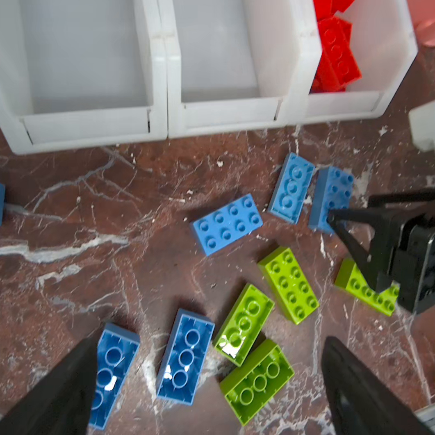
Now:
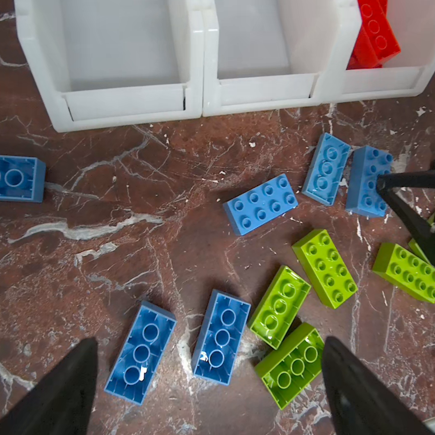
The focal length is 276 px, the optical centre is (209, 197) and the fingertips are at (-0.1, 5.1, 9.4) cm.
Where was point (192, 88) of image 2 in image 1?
[157, 112]
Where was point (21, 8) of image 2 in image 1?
out of view
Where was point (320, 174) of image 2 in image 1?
[285, 193]
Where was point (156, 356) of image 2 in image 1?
[119, 378]
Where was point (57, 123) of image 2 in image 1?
[15, 146]
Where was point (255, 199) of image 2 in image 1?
[220, 220]
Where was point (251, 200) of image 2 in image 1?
[216, 220]
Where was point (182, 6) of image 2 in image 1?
[145, 31]
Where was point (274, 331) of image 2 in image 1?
[238, 349]
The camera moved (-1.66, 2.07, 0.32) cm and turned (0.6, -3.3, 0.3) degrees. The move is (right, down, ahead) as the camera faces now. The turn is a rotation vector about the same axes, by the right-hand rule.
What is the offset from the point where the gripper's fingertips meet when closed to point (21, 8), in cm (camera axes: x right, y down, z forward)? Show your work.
In image 1: out of view, so can't triangulate
Estimated depth ~ 17.6 cm
Right of the camera ~ -12.0 cm
Down from the camera ~ -11.3 cm
From the fingertips = (right, down, depth) - fingertips = (-12.0, -11.3, 17.6) - (-0.1, 5.1, 9.4) = (-11.9, -16.4, 8.2) cm
Would the fingertips close on that exact spot? no
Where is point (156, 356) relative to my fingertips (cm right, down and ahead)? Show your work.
In image 1: (119, 378)
Lens distortion: small
Corrected for the turn = (119, 378) rotated by (-0.6, 3.3, -0.3) degrees = (137, 379)
Shift in y = 379 - 356 = 23 px
Pixels from centre = 379 - 197 = 182 px
Depth = (focal length * move down - pixels from centre * move ahead) / shift = (276 * 2.07 - 182 * 0.32) / 23 = (571.32 - 58.24) / 23 = 513.08 / 23 = 22.3 cm
Right of the camera ~ -4.3 cm
Down from the camera ~ 12.0 cm
From the fingertips = (right, down, depth) - fingertips = (-4.3, 12.0, 22.3) - (-0.1, 5.1, 9.4) = (-4.2, 6.9, 12.9) cm
Would the fingertips close on that exact spot? no
